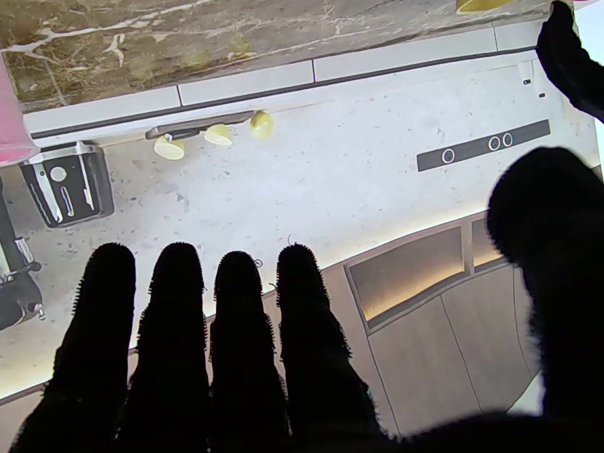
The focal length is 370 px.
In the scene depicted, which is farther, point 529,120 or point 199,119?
point 529,120

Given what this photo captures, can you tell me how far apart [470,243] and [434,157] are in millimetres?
209

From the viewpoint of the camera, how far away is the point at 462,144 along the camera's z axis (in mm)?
803

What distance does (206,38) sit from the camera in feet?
1.133

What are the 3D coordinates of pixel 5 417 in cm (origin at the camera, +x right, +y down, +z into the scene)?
(-43.2, 28.0, 48.8)

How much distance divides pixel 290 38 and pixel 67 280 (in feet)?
1.514

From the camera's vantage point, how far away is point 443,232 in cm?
80.9

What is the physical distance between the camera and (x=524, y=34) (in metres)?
0.822

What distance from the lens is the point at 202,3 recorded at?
0.272 metres

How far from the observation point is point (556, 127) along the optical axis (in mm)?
946

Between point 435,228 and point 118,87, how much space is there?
0.643 metres

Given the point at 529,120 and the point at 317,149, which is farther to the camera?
the point at 529,120

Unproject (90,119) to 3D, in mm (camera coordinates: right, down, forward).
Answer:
(-292, -149, 477)

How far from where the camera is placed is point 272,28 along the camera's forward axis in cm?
37.8

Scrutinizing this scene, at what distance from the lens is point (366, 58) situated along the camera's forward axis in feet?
2.168

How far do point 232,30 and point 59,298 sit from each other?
0.453 meters

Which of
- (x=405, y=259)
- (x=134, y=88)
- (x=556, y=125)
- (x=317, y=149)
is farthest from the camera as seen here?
(x=556, y=125)

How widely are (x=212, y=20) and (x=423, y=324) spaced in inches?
27.75

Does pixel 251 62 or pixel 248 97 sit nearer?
pixel 251 62

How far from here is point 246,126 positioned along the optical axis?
60.2 centimetres

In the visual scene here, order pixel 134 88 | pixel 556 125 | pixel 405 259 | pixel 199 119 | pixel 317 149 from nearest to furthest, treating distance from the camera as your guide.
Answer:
pixel 134 88 < pixel 199 119 < pixel 317 149 < pixel 405 259 < pixel 556 125

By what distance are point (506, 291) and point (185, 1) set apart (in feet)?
2.956

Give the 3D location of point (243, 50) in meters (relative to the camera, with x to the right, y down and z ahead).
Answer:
(-0.068, -0.202, 0.417)
